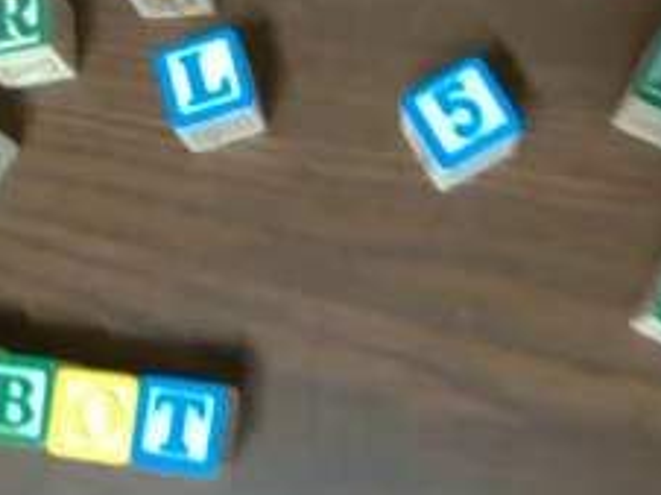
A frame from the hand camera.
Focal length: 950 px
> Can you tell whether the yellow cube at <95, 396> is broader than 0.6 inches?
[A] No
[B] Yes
B
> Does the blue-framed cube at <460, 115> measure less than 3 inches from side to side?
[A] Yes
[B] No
A
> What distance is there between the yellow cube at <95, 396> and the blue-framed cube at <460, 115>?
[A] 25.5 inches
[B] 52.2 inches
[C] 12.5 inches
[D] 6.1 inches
D
